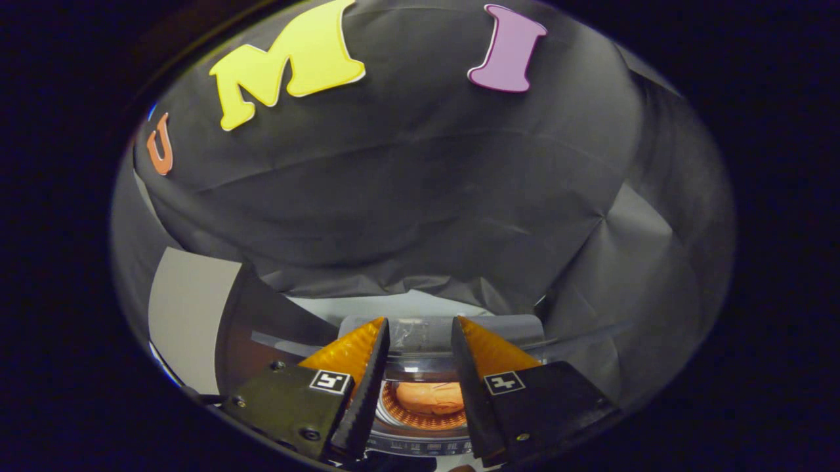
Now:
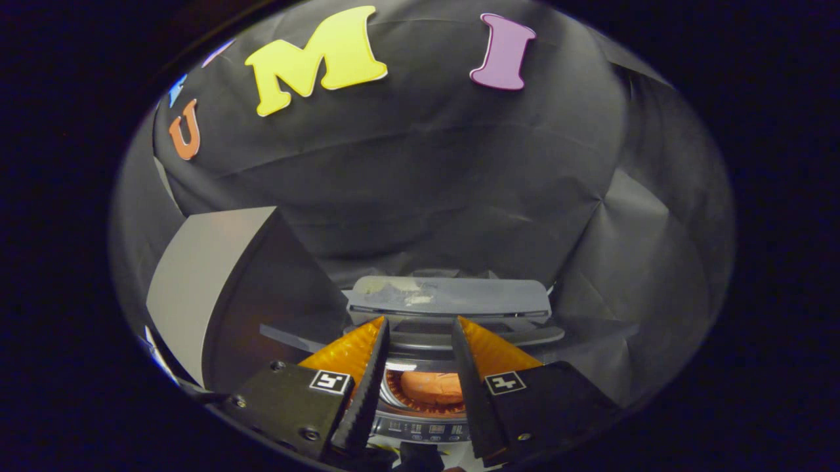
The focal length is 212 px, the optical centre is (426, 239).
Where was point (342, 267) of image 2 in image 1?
[329, 275]
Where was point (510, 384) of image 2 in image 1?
on the gripper
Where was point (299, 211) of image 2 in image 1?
[279, 226]
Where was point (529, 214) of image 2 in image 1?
[525, 226]
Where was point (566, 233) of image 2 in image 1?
[562, 246]
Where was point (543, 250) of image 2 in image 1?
[537, 262]
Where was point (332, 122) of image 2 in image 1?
[304, 133]
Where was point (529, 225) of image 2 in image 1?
[524, 237]
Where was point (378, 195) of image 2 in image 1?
[362, 209]
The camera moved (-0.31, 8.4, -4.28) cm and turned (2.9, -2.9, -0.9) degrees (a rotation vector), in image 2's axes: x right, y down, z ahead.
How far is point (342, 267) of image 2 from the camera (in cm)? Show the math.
In image 1: (329, 275)
Lens distortion: too large to triangulate
Estimated depth ≈ 99.4 cm
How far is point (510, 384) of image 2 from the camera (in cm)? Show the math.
In image 1: it moves with the camera, so can't triangulate
Estimated depth ≈ 6.0 cm
